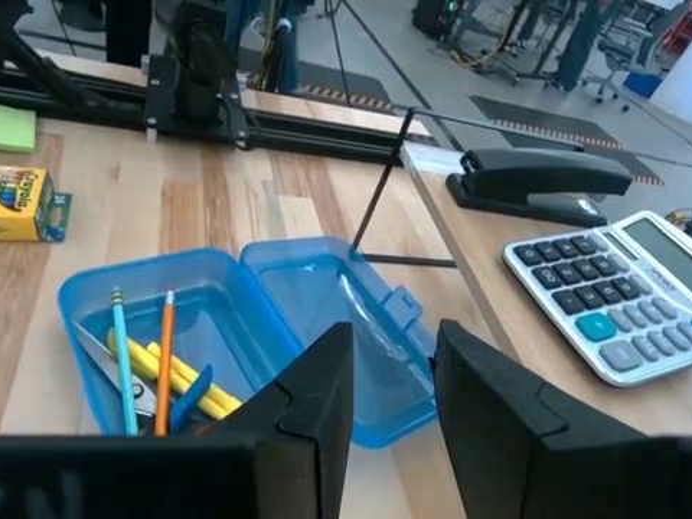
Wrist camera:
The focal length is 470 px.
The width of the black stapler is 5.7cm.
Measured from the camera, the teal pen is 37.2cm away.
